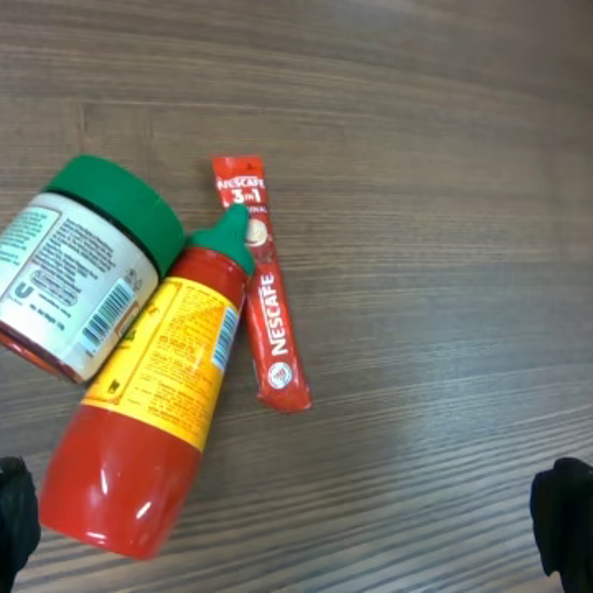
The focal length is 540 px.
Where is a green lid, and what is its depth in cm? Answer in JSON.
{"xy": [91, 178], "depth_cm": 22.6}
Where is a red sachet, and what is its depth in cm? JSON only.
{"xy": [238, 170], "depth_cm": 31.7}
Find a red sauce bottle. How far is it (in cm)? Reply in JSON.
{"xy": [121, 475], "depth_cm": 21.0}
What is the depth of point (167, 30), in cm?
32.6
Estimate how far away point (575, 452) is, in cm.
40.1
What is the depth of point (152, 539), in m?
0.214
